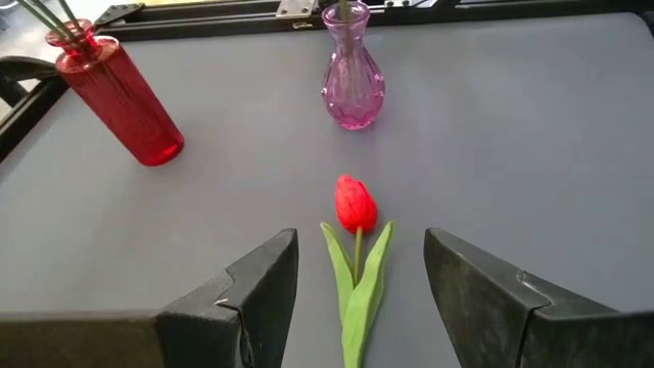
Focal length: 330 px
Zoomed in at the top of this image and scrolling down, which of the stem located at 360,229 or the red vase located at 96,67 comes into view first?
The red vase.

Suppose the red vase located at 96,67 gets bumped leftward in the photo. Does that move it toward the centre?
No.

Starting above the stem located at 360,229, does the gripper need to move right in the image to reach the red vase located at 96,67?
No.

